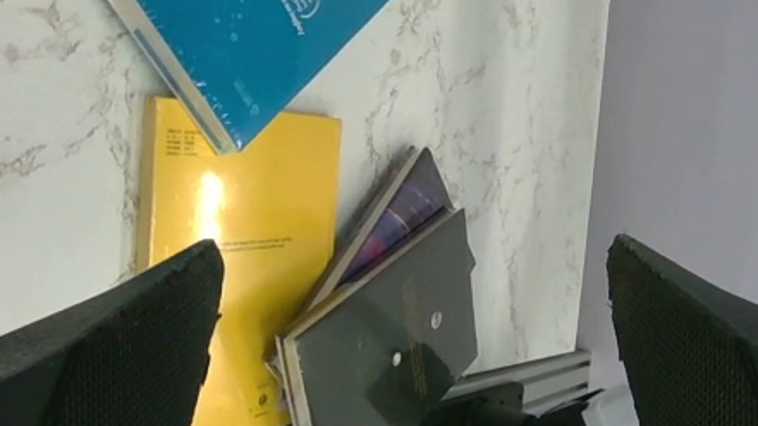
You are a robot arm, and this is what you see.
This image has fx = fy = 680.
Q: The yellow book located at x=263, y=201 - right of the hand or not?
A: No
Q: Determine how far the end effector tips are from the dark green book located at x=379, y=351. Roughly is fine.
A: ~14 inches
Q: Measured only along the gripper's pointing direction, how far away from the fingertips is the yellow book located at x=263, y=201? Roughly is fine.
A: ~7 inches
